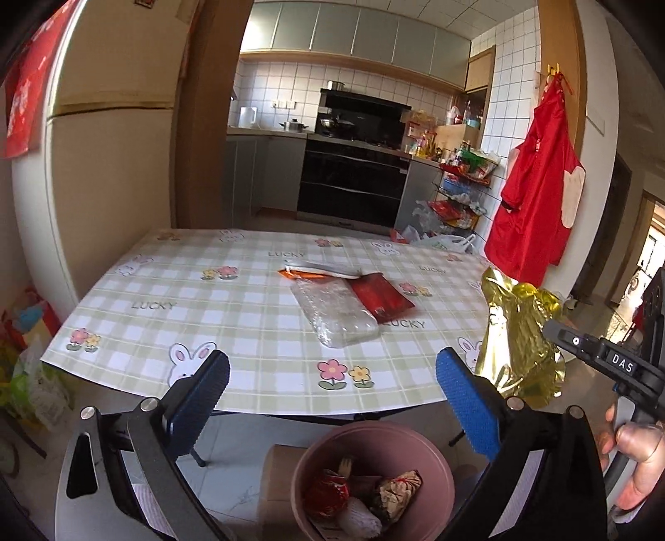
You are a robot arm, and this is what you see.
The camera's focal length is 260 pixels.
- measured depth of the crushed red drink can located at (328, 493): 0.32 m
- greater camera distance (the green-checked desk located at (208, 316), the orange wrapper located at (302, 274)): The orange wrapper
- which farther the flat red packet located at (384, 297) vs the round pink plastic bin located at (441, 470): The flat red packet
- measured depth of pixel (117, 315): 0.33 m
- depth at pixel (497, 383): 0.17 m
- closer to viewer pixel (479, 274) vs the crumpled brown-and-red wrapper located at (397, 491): The crumpled brown-and-red wrapper located at (397, 491)
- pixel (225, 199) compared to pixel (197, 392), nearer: Pixel (197, 392)
